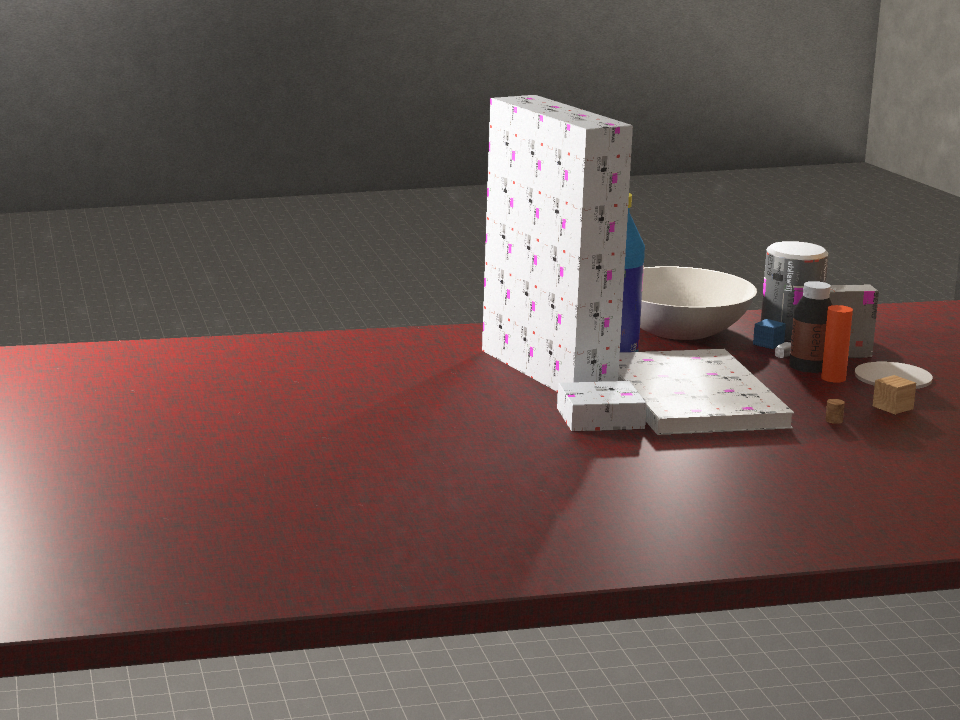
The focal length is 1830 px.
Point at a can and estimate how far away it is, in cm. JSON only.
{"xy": [790, 278], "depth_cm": 218.8}
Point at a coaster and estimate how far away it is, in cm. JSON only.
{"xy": [891, 369], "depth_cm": 211.8}
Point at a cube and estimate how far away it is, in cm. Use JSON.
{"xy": [769, 333], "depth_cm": 218.6}
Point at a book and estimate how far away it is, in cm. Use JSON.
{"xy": [701, 392], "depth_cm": 197.7}
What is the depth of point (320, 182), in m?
5.648
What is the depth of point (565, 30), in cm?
580.4
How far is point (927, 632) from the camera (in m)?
2.917
